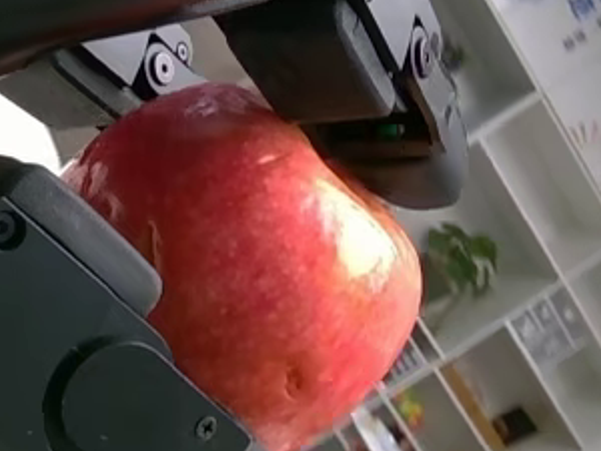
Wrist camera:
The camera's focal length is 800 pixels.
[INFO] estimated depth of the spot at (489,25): 3.48 m
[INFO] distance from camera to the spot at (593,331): 3.79 m
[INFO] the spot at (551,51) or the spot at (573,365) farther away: The spot at (573,365)
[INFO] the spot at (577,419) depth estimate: 3.94 m
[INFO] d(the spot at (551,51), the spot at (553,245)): 0.96 m
